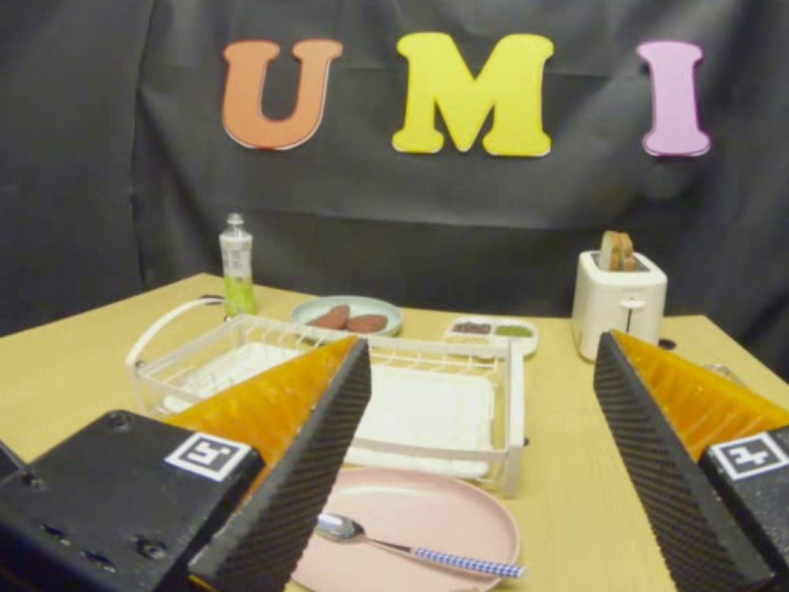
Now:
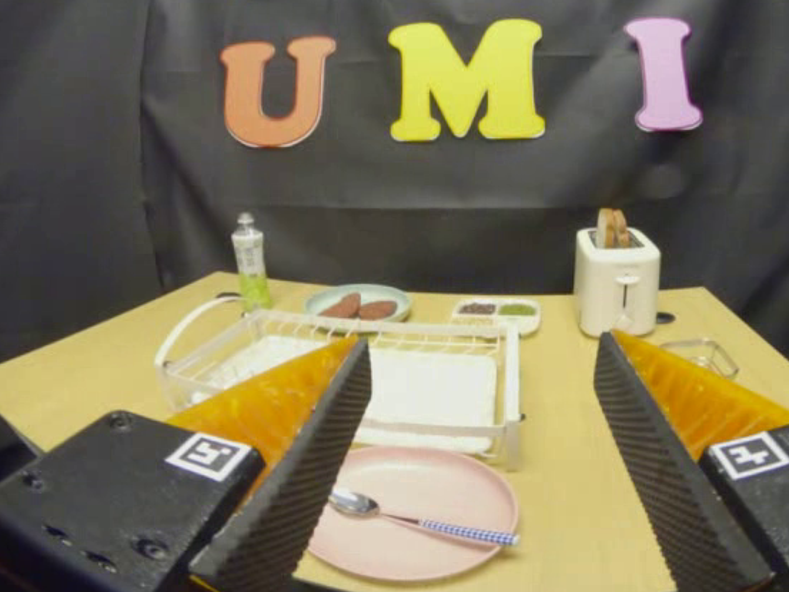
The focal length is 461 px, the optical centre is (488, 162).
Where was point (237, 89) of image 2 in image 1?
[238, 87]
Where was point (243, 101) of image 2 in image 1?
[243, 101]
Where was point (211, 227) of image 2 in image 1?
[199, 227]
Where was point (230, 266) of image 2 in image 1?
[215, 267]
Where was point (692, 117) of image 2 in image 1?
[700, 143]
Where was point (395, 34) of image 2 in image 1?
[404, 42]
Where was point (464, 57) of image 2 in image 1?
[472, 70]
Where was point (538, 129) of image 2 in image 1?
[543, 147]
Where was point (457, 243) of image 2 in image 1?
[452, 259]
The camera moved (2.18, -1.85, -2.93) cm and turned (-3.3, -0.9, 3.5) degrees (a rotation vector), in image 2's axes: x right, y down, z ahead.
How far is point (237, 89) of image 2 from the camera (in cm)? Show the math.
In image 1: (238, 87)
Lens distortion: too large to triangulate
Depth ≈ 102.4 cm
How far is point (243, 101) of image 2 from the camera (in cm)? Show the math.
In image 1: (243, 101)
Lens distortion: too large to triangulate
Depth ≈ 102.5 cm
